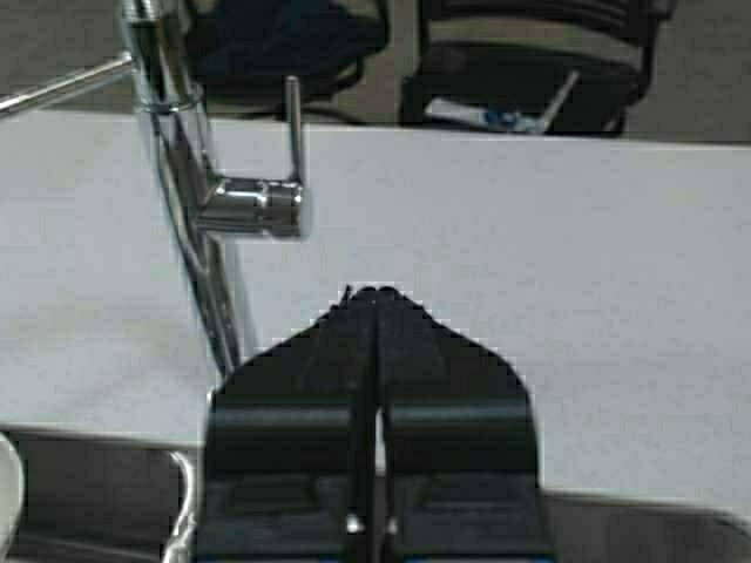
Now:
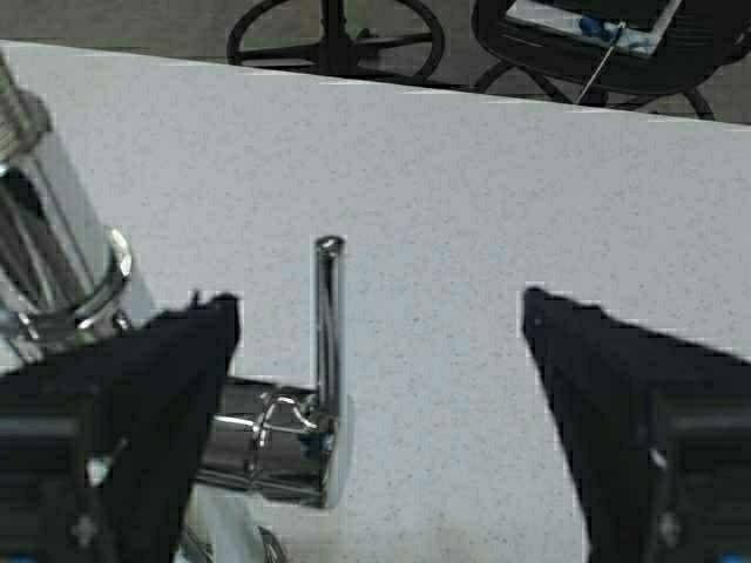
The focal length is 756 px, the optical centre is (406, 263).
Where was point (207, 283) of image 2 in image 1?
hidden
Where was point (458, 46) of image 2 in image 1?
hidden
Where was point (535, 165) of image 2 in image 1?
[434, 169]
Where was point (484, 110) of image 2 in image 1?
[397, 140]
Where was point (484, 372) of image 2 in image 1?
[401, 283]
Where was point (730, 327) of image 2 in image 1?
[568, 250]
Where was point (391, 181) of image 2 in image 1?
[332, 183]
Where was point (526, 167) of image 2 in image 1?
[428, 170]
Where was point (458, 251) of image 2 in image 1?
[381, 220]
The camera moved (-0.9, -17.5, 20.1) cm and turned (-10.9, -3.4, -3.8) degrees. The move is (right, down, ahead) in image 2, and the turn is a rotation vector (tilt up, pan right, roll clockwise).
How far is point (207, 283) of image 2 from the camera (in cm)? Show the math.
Match in image 1: hidden, so can't triangulate
Depth by eye ≈ 50.3 cm
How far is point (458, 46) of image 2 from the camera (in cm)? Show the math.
Match in image 1: hidden, so can't triangulate
Depth by eye ≈ 198.5 cm
